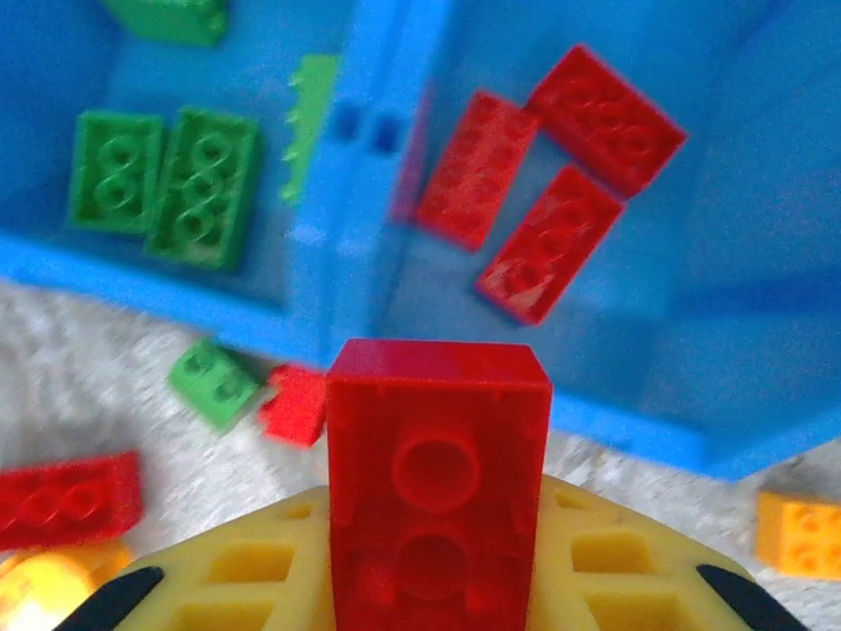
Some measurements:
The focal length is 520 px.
**If x-coordinates increased from the right edge toward the left edge, would the green brick at 212,163 have a higher x-coordinate than the red cube lego at 573,213?**
yes

**Splitting the picture with one vertical line so the green brick at 212,163 and the red cube lego at 573,213 land on different sides, which side gets the red cube lego at 573,213: left or right?**
right

